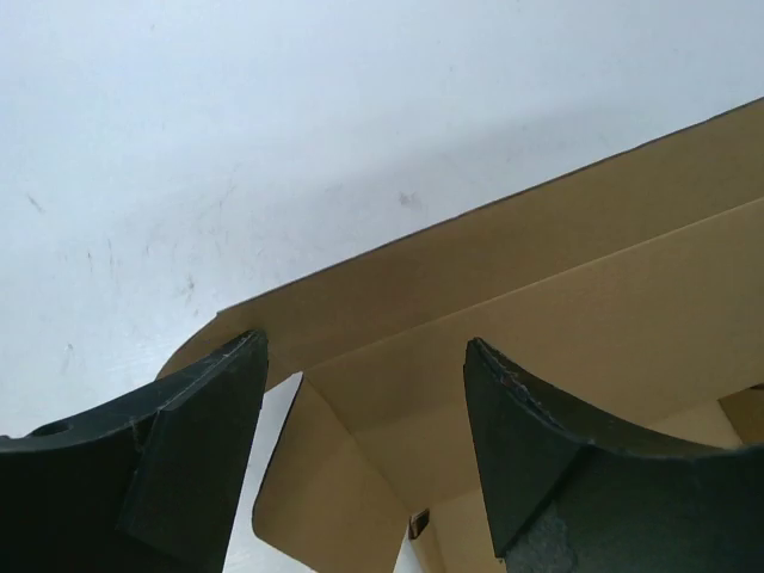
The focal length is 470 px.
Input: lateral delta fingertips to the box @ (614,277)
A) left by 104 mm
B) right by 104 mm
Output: B)
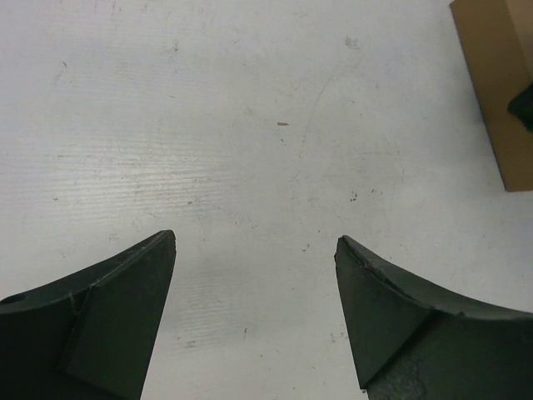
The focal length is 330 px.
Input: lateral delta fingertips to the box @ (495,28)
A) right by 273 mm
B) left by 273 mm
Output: A)
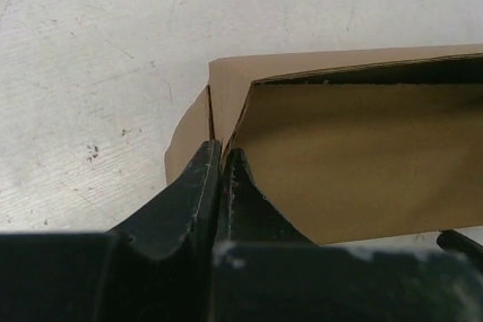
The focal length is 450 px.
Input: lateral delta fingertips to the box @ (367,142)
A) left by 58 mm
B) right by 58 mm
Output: B)
